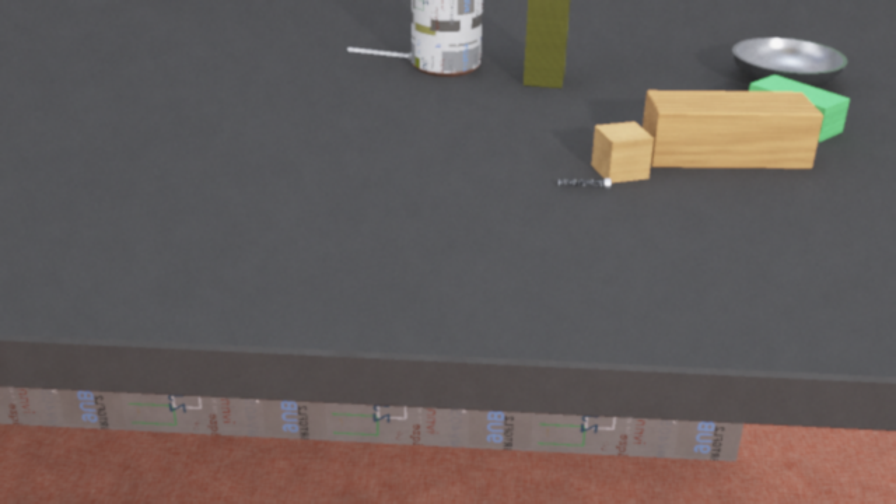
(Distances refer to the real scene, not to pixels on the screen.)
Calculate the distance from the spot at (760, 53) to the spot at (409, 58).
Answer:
Roughly 27 cm.
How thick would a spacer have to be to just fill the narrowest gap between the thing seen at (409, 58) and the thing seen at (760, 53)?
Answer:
Roughly 24 cm.
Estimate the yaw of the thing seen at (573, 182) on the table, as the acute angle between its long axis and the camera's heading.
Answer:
Roughly 90 degrees.
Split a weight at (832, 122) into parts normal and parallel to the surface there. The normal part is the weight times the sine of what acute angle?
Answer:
Roughly 0 degrees.
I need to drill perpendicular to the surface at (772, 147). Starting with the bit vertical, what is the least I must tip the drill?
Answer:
Roughly 90 degrees.
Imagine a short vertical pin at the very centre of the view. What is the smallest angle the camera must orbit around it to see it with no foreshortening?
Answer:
Roughly 30 degrees.
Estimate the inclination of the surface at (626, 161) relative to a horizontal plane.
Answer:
Roughly 90 degrees.
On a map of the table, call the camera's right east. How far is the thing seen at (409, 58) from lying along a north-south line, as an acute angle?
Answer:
Roughly 75 degrees.
